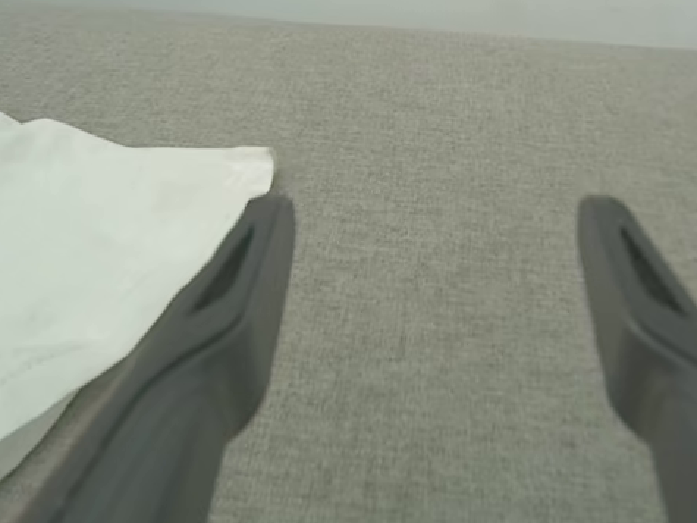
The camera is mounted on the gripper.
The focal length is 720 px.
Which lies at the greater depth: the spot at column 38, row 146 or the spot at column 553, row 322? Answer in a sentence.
The spot at column 38, row 146 is further away.
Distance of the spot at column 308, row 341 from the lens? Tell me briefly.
Estimated at 8.3 in.
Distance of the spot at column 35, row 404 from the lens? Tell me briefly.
7.4 in, roughly.
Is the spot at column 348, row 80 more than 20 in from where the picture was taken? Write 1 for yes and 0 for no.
0
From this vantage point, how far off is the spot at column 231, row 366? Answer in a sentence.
It's roughly 3.4 in from the lens.
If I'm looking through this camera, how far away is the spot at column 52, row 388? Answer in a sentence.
Its depth is about 7.5 in.
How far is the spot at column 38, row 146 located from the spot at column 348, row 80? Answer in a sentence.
My estimate is 5.2 in.
